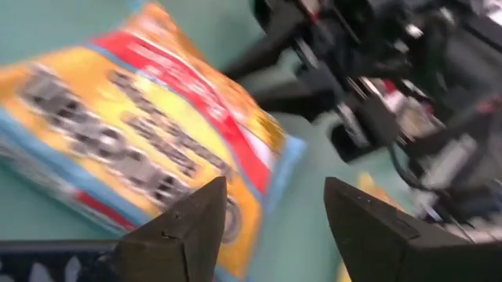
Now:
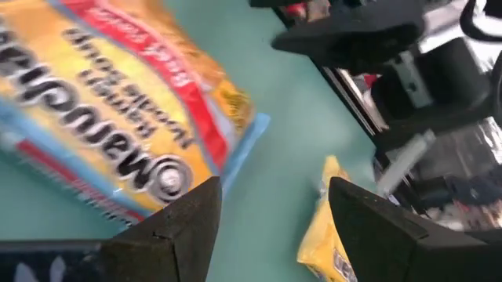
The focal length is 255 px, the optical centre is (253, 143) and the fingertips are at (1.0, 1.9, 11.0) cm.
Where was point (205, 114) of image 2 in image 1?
[244, 145]
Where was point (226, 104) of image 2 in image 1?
[262, 131]
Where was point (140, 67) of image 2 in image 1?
[180, 104]
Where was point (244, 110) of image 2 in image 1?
[279, 137]
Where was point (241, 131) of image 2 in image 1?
[279, 157]
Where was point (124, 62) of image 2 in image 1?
[164, 100]
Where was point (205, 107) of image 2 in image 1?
[244, 137]
